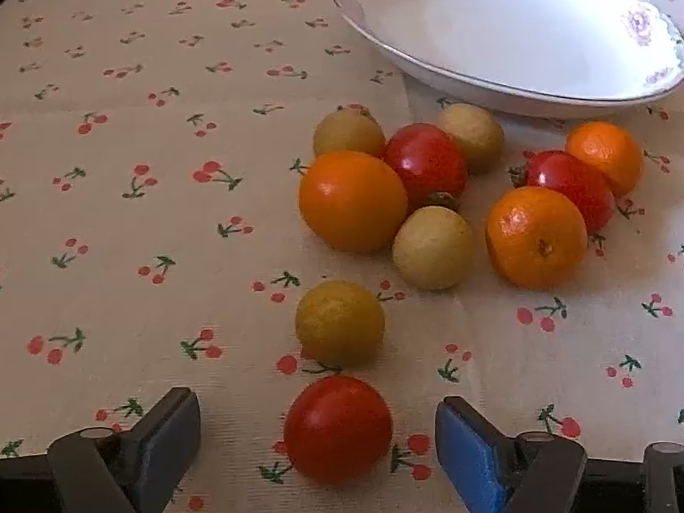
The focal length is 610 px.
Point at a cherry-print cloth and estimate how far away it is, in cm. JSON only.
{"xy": [76, 231], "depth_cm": 20.7}
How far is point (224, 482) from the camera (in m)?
0.15
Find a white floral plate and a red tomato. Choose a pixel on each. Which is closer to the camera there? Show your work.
White floral plate: at (505, 25), depth ≈ 30.2 cm
Red tomato: at (340, 420), depth ≈ 14.5 cm
Depths: 14.5 < 30.2
Closer: red tomato
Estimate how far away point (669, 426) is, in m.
0.17
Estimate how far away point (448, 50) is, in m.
0.28
